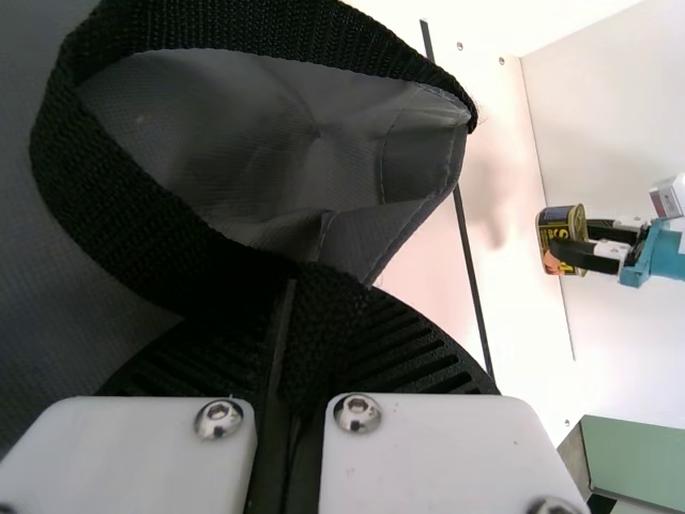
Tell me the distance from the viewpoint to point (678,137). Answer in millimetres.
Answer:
644 millimeters.
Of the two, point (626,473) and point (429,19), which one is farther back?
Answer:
Point (626,473).
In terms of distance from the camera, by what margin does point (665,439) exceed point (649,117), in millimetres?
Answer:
1459 millimeters.
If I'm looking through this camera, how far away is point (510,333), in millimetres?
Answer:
648 millimeters.
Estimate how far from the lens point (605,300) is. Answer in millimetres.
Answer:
748 millimeters.
